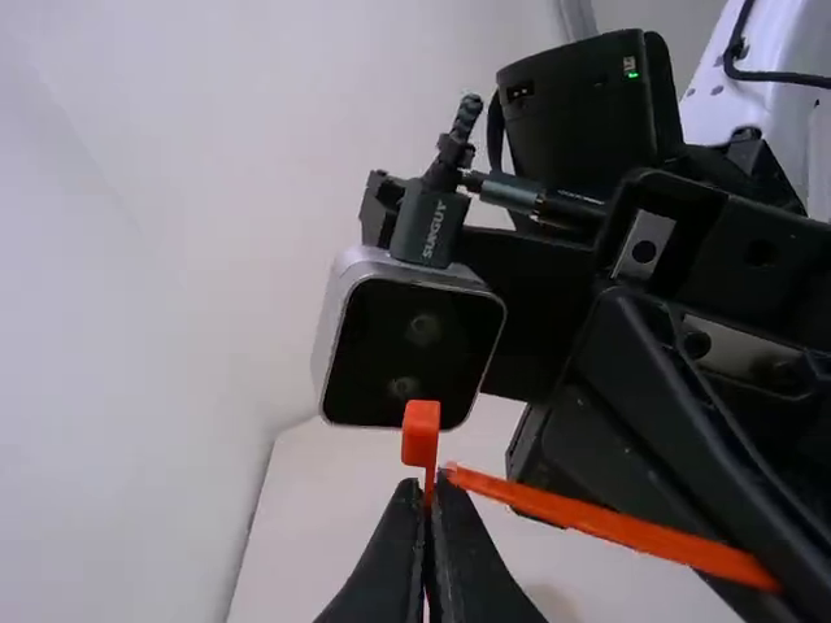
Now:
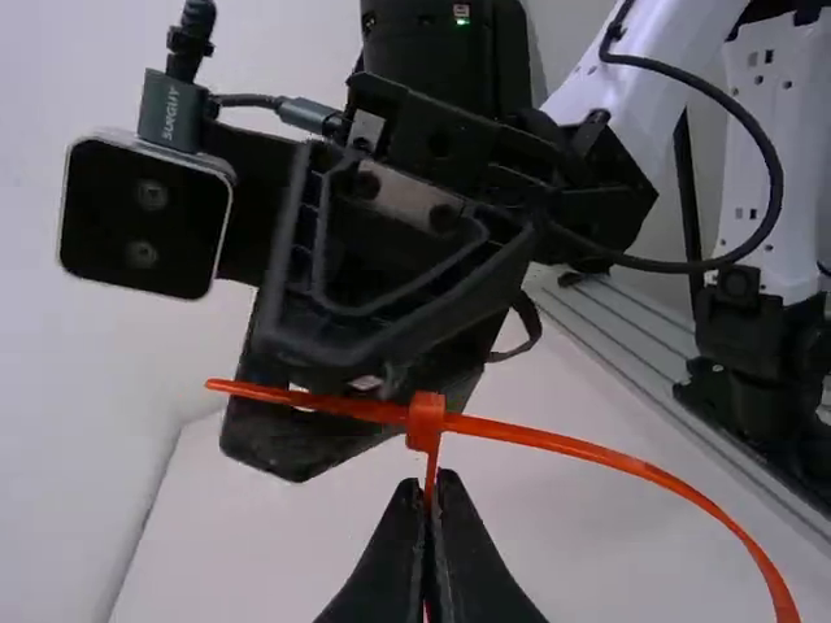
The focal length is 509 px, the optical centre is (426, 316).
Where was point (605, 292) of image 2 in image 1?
hidden
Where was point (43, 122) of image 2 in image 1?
[153, 168]
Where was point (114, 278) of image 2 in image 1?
moved
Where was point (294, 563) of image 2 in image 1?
hidden
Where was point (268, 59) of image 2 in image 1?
[344, 93]
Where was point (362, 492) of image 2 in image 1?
hidden
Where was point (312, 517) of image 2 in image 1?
hidden
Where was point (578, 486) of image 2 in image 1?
hidden
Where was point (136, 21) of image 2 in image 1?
[229, 71]
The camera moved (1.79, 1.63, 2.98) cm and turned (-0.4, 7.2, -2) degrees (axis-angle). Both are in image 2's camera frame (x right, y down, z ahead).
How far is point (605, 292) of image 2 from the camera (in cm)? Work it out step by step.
Match in image 1: hidden, so can't triangulate
Depth by eye ≈ 79.5 cm
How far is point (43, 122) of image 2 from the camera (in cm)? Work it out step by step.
Match in image 1: (153, 168)
Lens distortion: small
Corrected for the turn = (153, 168) rotated by (0.4, -7.2, 2) degrees = (70, 141)
Parallax in x = 70 − 43 = 27 px
Pixels from centre = 70 − 426 = -356 px
Depth = (focal length × move right − pixels from centre × move ahead) ÷ parallax = (509 × 1.79 − (-356) × 2.98) ÷ 27 = (911.11 − (-1060.88)) ÷ 27 = 1971.99 ÷ 27 = 73.0 cm
